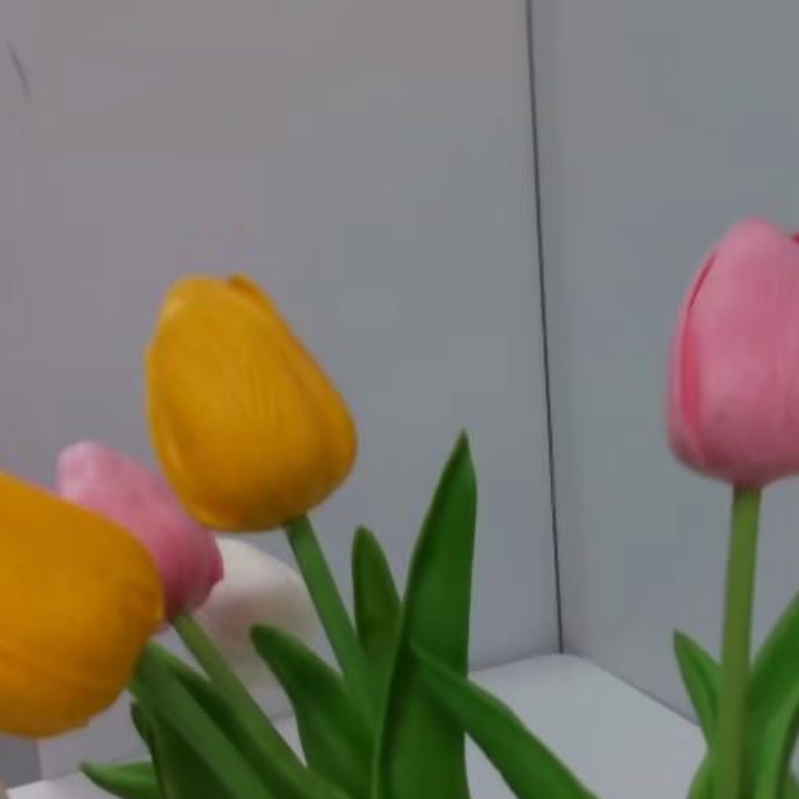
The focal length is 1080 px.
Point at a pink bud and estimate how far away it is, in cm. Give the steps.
Pixel: (104, 479)
Endpoints: (75, 446), (207, 595)
Apparent size = √((207 − 75)² + (595 − 446)²) = 199 px
Real size ≈ 4.4 cm
Distance = focal length × real size ÷ apparent size = 1080 × 4.4 ÷ 199 = 23.9 cm
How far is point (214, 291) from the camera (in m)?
0.193
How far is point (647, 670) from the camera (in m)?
0.779
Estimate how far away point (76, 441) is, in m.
0.695
